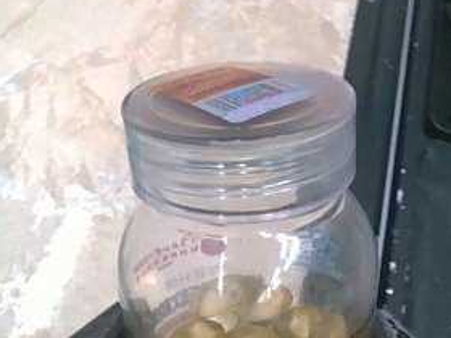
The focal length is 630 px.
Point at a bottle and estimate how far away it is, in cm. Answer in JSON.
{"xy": [248, 277], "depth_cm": 10.5}
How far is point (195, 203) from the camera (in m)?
0.098
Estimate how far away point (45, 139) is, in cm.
29.6
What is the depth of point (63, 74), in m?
0.315
